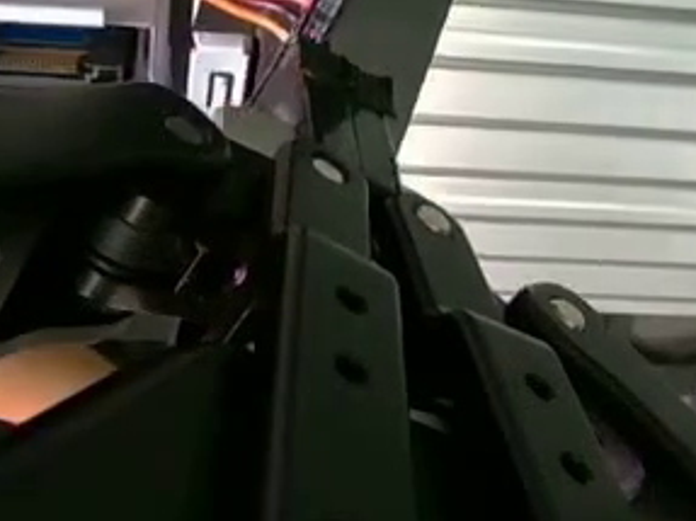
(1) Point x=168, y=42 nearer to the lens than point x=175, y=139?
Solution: No
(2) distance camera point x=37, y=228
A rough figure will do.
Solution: 10 centimetres
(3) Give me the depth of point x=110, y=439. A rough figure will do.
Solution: 7 centimetres
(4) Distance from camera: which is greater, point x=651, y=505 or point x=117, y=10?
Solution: Point x=117, y=10
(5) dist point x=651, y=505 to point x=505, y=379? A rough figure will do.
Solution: 3 centimetres
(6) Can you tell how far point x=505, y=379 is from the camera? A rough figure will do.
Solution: 10 centimetres
